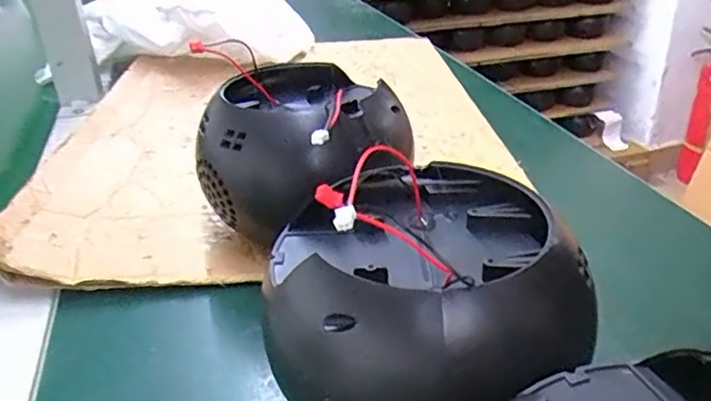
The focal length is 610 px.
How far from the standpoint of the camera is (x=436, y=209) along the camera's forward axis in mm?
273

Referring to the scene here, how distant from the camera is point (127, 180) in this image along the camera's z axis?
46.3 cm

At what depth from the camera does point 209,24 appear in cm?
66.8

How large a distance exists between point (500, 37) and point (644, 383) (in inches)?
65.43

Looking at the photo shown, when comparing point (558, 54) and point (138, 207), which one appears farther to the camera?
point (558, 54)

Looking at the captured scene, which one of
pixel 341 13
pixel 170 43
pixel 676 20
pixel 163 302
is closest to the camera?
pixel 163 302

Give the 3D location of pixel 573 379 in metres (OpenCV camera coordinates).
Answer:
(0.066, 0.054, 0.184)

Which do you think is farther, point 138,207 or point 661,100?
point 661,100

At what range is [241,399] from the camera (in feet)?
0.916

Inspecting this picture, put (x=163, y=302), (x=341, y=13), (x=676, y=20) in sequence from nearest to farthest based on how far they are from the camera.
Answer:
(x=163, y=302)
(x=341, y=13)
(x=676, y=20)

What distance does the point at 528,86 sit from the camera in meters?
1.809

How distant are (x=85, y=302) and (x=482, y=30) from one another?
154.5cm

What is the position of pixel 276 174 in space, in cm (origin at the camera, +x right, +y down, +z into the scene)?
(-4.4, -1.5, 33.9)

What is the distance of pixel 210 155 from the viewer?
1.117 ft

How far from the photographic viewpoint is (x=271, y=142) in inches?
12.96

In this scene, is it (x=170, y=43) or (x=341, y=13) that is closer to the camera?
(x=170, y=43)

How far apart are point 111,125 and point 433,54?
368 mm

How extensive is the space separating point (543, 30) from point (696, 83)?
19.43 inches

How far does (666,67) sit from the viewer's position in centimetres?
177.0

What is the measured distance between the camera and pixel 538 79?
1.801 meters

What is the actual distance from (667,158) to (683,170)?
4.35 inches

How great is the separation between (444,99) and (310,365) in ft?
1.309

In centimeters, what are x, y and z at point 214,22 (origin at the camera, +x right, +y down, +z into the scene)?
(-15.6, -19.7, 67.1)
